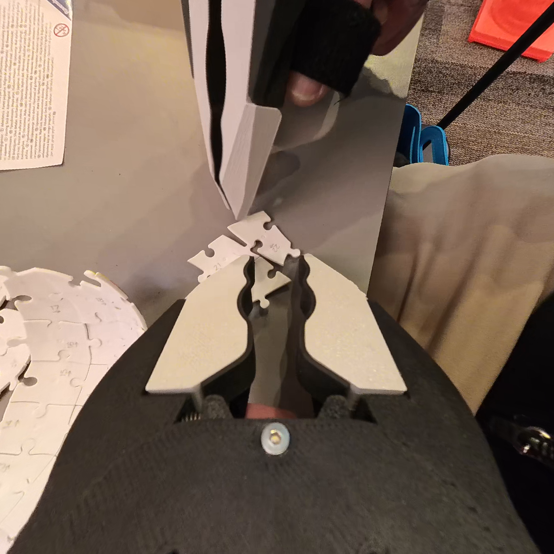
Which would the camera see as farther away: the surface at (87, 348) or the surface at (413, 103)?
=> surface at (413, 103)
How much distance separates the camera from the surface at (101, 389)? Use centimetres.
=> 6.2
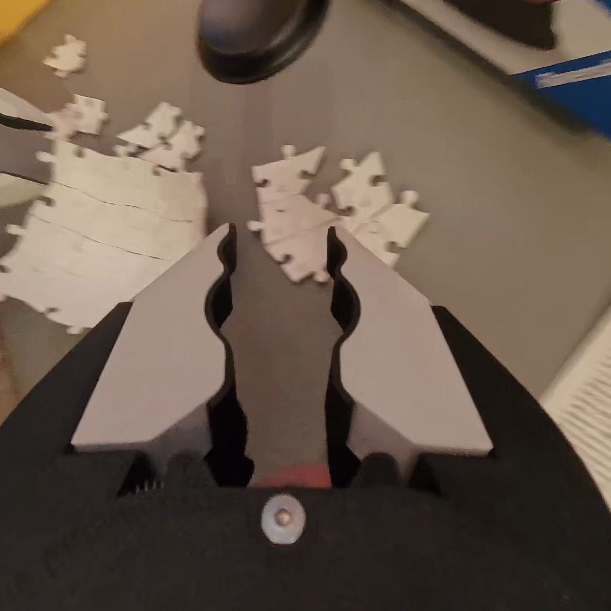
Which would the camera see as farther away: the surface at (424, 222) or the surface at (70, 163)?
=> surface at (70, 163)
How much distance separates the camera from the surface at (187, 115)? Use centimetres.
=> 22.0
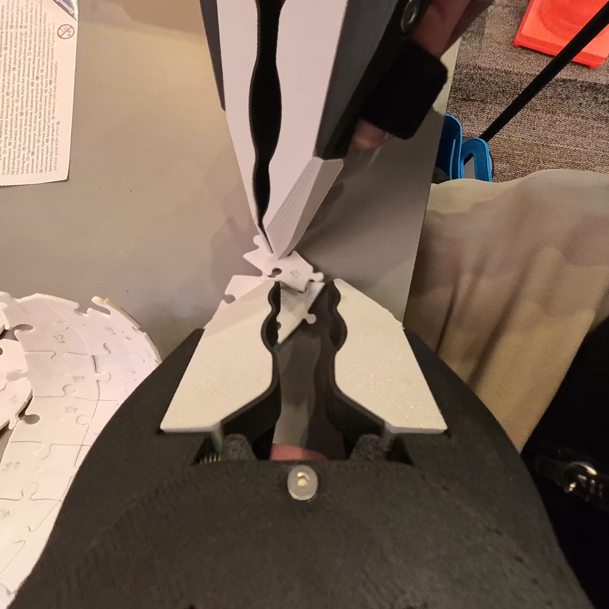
Which would the camera see as farther away: the surface at (341, 416) or the surface at (388, 214)?
=> surface at (388, 214)
How much distance separates the camera from the surface at (535, 81)? Use centimetres.
=> 54.9
